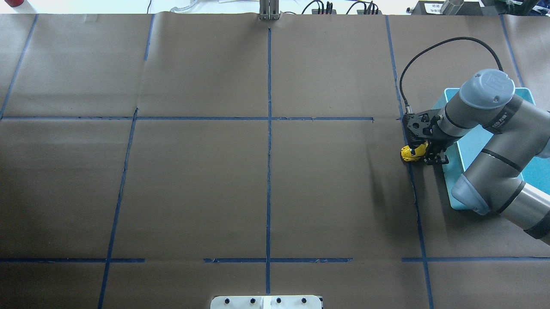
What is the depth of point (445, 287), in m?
0.737
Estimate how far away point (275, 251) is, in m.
0.764
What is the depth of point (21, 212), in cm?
79.0
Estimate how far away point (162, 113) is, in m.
0.898
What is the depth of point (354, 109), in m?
0.908
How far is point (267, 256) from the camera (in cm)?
75.9
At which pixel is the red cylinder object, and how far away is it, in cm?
(11, 3), 117.2 cm
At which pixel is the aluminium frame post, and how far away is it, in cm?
(269, 10), 99.2 cm
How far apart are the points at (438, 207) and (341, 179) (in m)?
0.268
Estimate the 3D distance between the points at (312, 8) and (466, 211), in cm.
89.8
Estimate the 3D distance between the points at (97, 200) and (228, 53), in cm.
58.4
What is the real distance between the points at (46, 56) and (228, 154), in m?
0.695
